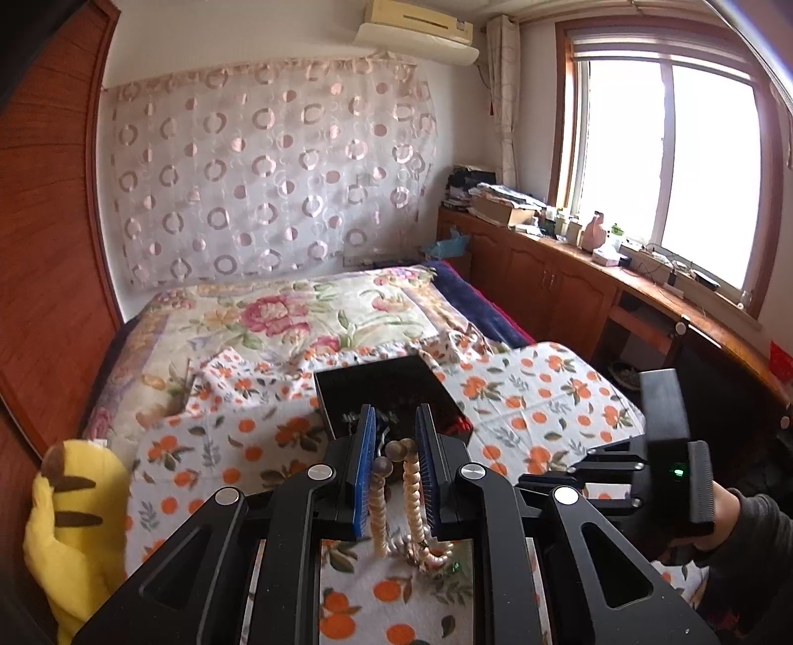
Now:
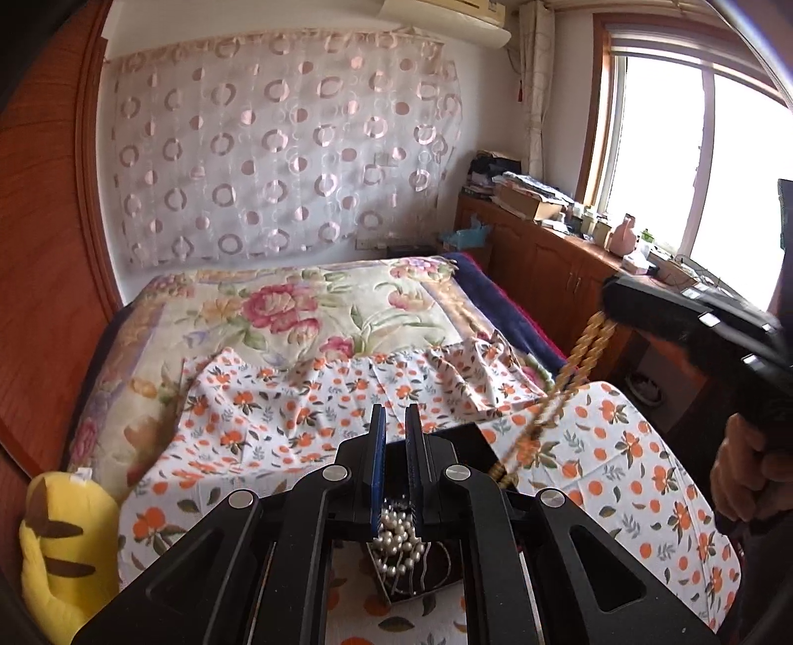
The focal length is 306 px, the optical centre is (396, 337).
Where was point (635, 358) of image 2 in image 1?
[615, 346]
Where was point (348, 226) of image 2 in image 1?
[335, 245]
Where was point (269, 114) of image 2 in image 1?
[257, 141]
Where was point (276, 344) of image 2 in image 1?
[271, 344]
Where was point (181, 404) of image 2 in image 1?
[188, 393]
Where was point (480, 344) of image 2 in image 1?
[453, 334]
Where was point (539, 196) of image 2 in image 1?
[512, 203]
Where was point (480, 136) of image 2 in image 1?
[455, 151]
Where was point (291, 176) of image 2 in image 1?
[280, 199]
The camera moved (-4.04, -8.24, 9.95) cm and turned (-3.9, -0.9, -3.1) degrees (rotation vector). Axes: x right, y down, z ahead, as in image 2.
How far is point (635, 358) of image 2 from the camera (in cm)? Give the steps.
In image 1: (615, 346)
Lens distortion: too large to triangulate
Estimated depth ~ 123.9 cm
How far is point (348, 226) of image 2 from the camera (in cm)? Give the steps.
In image 1: (335, 245)
Lens distortion: small
With the camera's turn undone = (335, 245) rotated by (3.9, 0.9, 3.1) degrees = (344, 219)
Disparity in y = 219 - 226 = -7 px, too small to triangulate
Estimated depth ~ 193.2 cm
